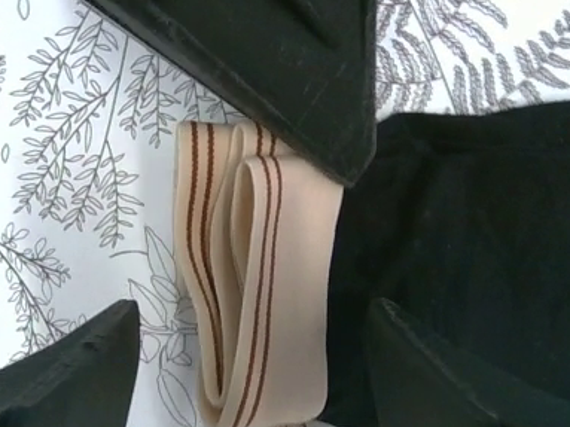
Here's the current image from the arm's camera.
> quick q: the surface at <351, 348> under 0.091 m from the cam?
no
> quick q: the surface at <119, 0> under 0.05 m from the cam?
no
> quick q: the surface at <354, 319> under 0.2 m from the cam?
yes
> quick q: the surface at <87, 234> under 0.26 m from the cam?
yes
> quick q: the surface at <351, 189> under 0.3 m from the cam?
yes
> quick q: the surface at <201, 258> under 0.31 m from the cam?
yes
